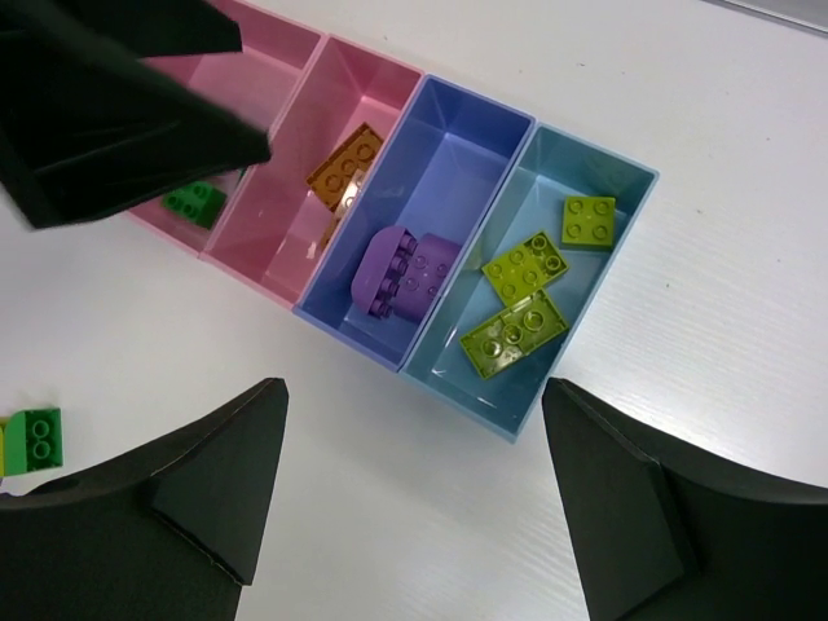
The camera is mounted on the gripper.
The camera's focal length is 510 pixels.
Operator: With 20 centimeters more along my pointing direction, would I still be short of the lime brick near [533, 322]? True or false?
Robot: false
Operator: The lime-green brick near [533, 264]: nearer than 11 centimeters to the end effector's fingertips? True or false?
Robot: false
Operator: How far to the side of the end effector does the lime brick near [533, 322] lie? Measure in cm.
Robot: right by 7.4
